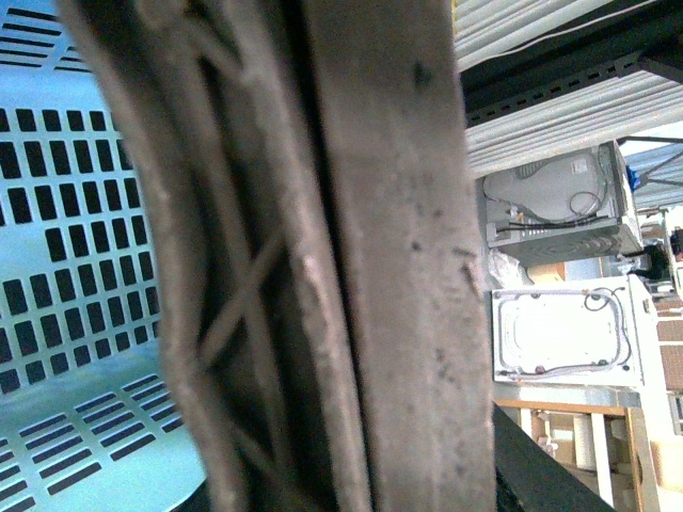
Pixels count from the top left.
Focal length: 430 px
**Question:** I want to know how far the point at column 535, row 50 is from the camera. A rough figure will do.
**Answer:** 64 centimeters.

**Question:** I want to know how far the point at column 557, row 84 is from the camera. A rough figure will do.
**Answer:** 65 centimeters.

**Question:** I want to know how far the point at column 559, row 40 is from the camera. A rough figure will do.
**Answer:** 62 centimeters.

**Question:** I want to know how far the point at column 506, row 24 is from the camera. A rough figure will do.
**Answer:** 61 centimeters.

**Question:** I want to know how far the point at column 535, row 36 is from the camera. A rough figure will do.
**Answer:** 63 centimeters.

